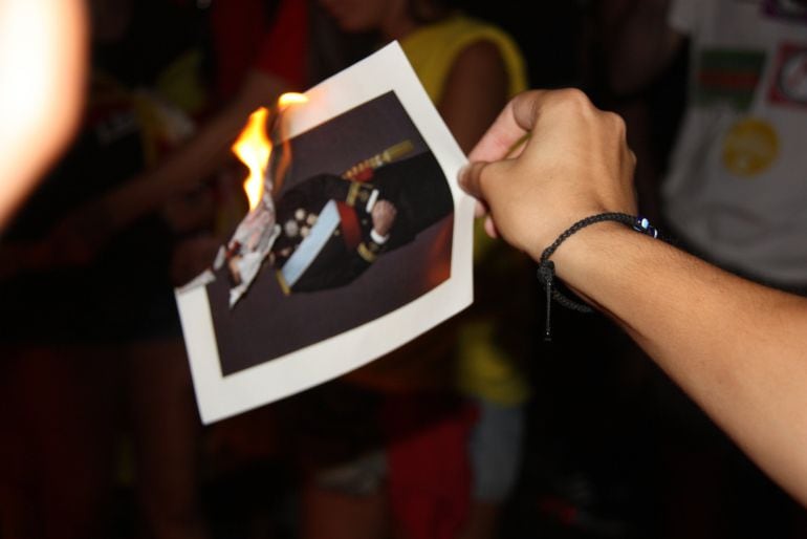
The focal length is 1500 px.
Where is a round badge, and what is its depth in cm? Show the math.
Pixel: (749, 147)
Edge pixels: (729, 171), (769, 124)
Apparent size = sqrt((769 - 729)^2 + (171 - 124)^2) = 62 px
Physical size: about 7.6 cm
Depth = focal length * physical size / apparent size = 1500 * 7.6 / 62 = 183.9 cm
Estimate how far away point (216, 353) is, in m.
1.28
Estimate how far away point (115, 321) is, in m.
1.95
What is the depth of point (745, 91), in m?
1.88
